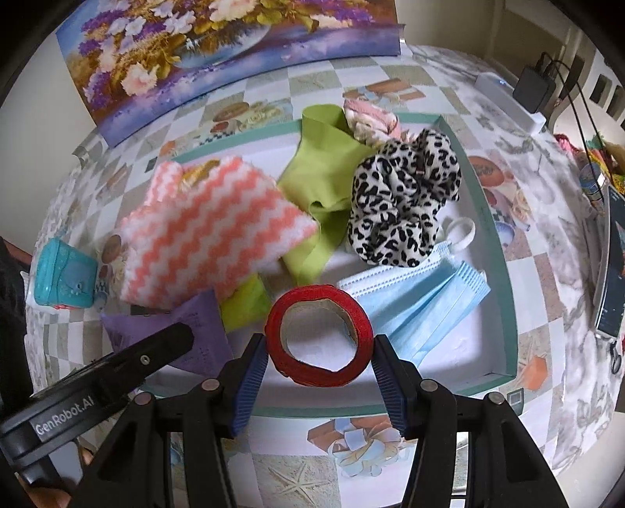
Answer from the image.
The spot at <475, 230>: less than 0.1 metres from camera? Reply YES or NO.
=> NO
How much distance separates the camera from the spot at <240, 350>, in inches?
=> 6.7
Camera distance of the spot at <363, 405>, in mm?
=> 144
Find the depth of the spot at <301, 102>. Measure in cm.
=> 23.3
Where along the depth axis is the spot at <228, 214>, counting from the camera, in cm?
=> 14.0
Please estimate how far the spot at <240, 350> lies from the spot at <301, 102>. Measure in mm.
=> 273
